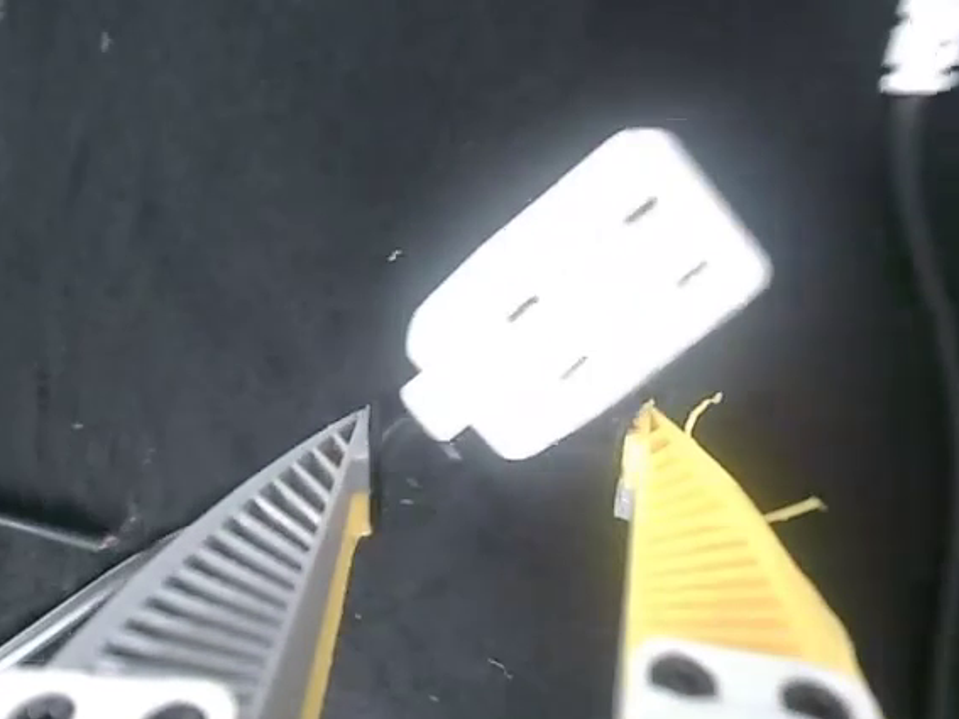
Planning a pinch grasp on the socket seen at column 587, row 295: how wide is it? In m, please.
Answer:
0.037 m
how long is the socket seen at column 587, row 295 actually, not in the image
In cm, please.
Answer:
6.6 cm
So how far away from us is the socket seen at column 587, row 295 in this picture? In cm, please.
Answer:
13.5 cm
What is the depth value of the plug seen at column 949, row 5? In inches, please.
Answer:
4.8 in
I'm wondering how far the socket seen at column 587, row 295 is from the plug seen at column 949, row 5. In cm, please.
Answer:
7.3 cm
